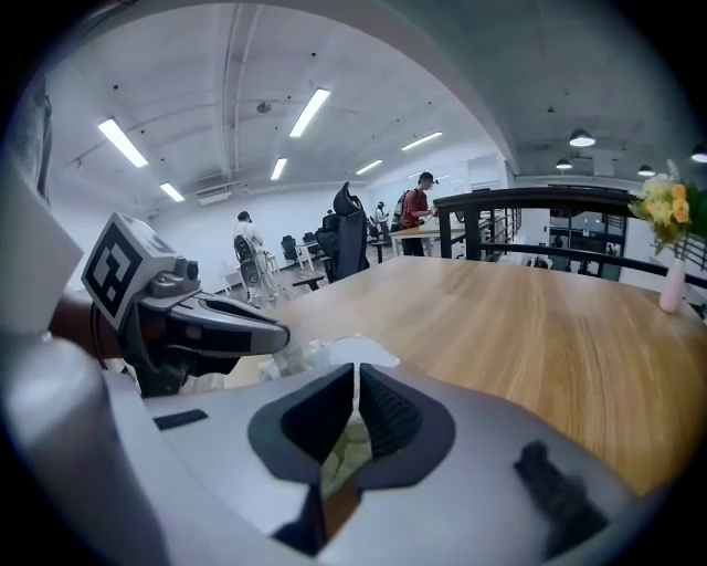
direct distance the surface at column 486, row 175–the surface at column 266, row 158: 6.2 m
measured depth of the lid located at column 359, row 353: 0.2 m
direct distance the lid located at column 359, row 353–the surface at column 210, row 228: 5.8 m
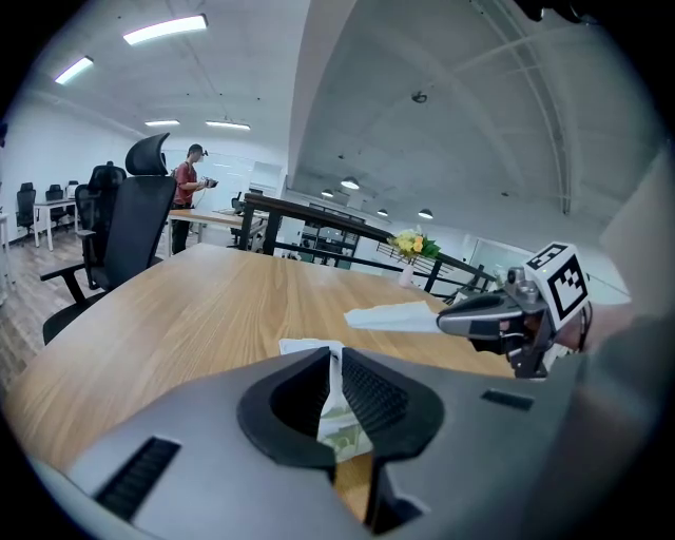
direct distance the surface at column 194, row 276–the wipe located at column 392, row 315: 0.5 m
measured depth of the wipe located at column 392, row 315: 0.2 m
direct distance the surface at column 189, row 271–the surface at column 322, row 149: 5.2 m
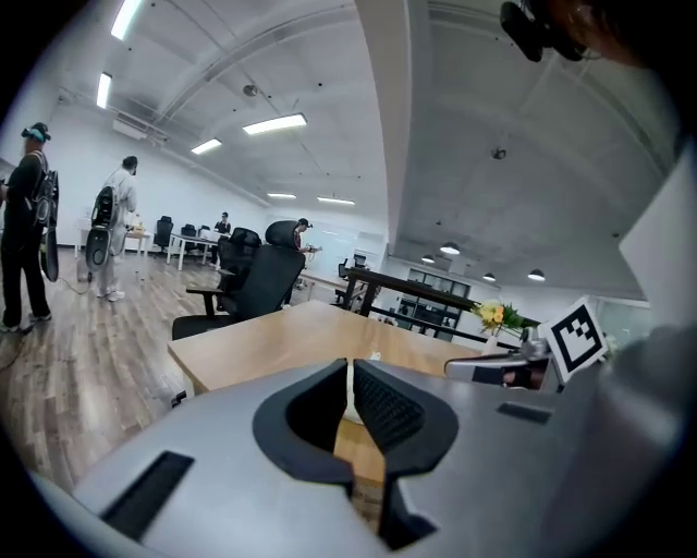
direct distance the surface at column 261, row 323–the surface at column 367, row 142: 3.9 m
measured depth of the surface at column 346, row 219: 5.6 m
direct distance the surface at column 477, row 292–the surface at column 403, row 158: 6.2 m
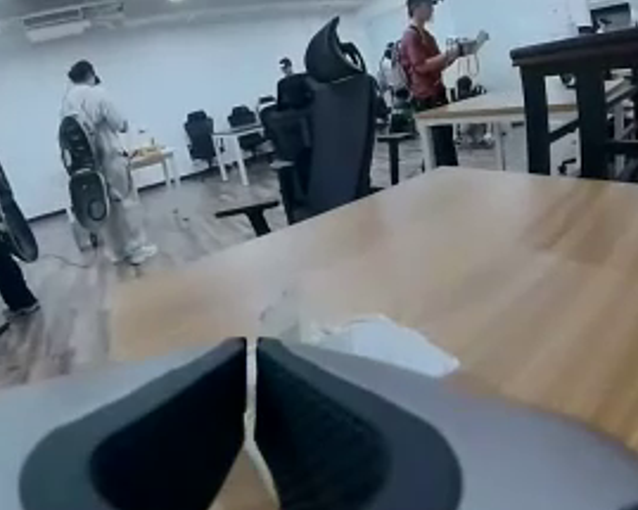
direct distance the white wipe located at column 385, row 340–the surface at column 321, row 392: 0.2 m
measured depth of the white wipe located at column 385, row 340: 0.3 m
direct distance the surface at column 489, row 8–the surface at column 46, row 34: 6.4 m
